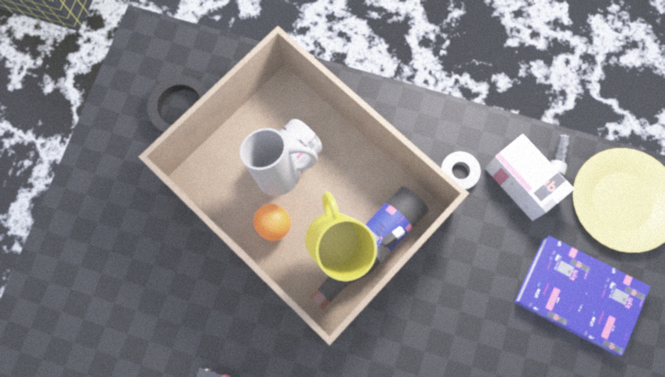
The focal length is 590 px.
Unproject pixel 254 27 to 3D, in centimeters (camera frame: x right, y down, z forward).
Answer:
(-25.6, -52.5, 194.2)

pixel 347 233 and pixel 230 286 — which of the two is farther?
pixel 230 286

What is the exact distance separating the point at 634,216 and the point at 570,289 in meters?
0.176

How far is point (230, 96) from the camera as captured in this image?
3.217 ft

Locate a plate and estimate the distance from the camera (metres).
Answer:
[622, 199], 0.992 metres

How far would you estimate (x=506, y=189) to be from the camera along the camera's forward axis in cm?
99.2

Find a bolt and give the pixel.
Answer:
(561,155)

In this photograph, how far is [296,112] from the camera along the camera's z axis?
3.403 feet

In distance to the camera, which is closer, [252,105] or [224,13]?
[252,105]

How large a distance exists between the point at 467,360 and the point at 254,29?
4.466ft

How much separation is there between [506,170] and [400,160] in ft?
0.559

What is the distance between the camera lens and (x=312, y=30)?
1.937m

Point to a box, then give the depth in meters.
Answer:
(528, 177), 0.933 meters

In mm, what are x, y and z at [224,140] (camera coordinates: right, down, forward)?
(-187, -82, 1026)

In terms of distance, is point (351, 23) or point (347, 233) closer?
point (347, 233)

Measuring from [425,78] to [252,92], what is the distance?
979mm

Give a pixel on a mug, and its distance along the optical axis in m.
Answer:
(339, 243), 0.908 m

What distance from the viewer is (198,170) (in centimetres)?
101.4

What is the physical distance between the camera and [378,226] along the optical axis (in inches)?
36.54

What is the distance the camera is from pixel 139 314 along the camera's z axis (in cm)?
96.1

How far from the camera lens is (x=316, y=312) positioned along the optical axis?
37.59 inches
